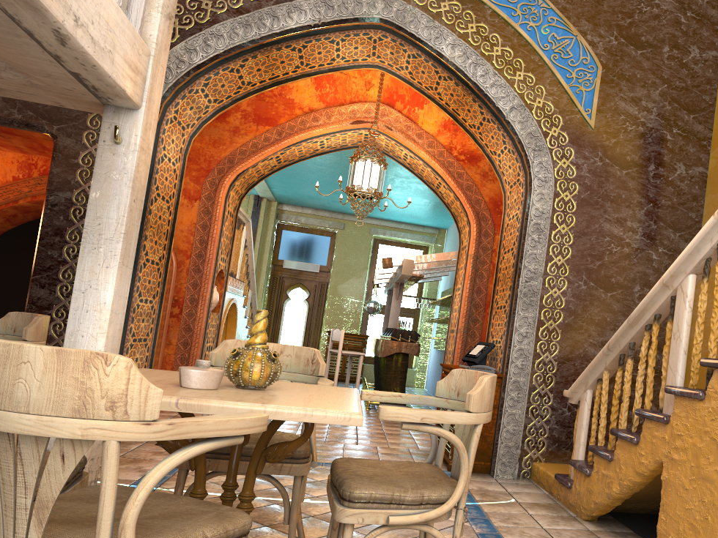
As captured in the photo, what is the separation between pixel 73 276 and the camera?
20.6 ft

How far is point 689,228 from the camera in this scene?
6390 millimetres

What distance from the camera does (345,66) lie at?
753 centimetres

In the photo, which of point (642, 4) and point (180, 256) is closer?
point (642, 4)

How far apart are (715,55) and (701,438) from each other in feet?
17.3

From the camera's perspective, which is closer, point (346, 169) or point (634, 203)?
point (634, 203)

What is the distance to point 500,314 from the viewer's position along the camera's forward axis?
679 centimetres

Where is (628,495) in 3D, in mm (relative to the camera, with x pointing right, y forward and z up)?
(1924, 4096, -1627)

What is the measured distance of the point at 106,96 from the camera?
13.4 ft

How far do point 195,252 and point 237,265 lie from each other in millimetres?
2330

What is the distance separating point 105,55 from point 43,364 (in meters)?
2.41

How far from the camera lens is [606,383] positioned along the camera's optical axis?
4.77 metres

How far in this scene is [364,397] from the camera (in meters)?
3.18

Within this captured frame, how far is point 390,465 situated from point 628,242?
447 centimetres

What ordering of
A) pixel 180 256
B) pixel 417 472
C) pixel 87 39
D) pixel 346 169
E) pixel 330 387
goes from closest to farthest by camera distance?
pixel 417 472 < pixel 330 387 < pixel 87 39 < pixel 180 256 < pixel 346 169

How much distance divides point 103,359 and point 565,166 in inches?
222

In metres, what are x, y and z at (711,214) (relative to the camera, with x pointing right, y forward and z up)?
(3.78, 6.24, 0.63)

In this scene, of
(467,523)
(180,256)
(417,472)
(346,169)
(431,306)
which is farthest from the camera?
(431,306)

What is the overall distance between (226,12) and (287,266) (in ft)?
36.5

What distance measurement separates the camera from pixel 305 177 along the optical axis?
1404cm

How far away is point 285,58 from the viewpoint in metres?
7.00

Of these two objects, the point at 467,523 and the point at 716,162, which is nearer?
the point at 467,523

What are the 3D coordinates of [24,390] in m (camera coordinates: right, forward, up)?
(-0.78, 1.70, -0.30)
